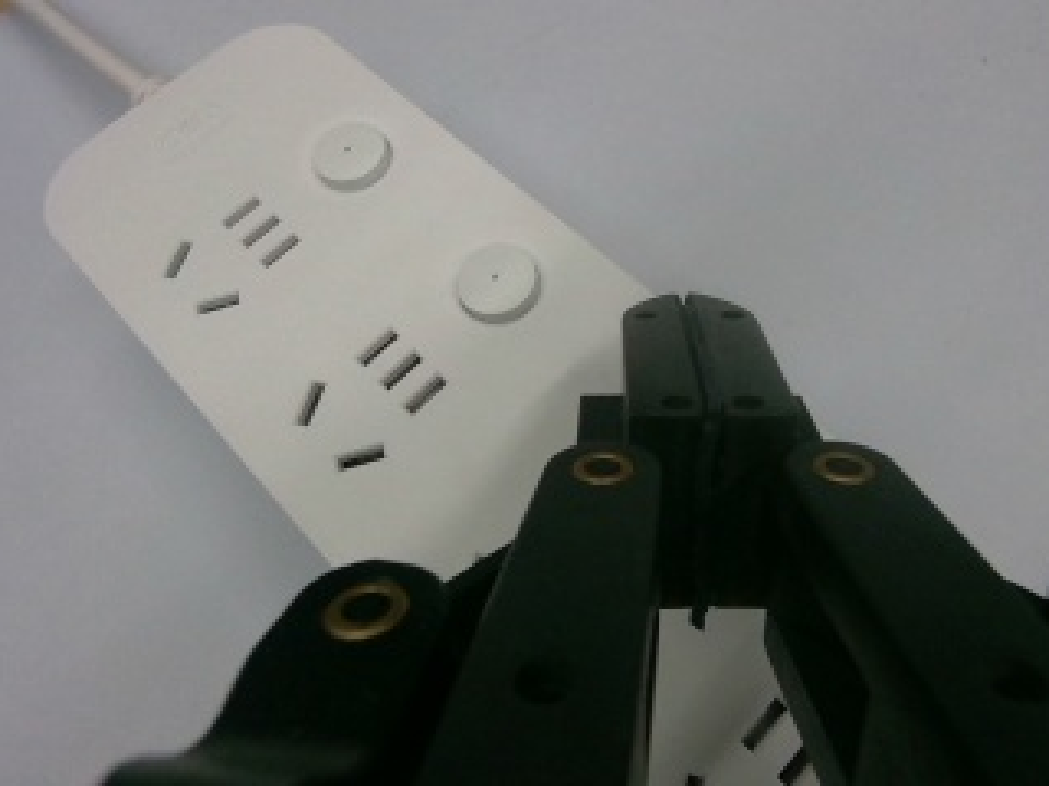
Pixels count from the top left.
Query: Give me the depth of the round button near column 349, row 149. Report lengths in centimetres.
Result: 13.7 cm
Query: Hey, how wide's the round button near column 349, row 149? Report lengths in centimetres.
Result: 1.4 cm
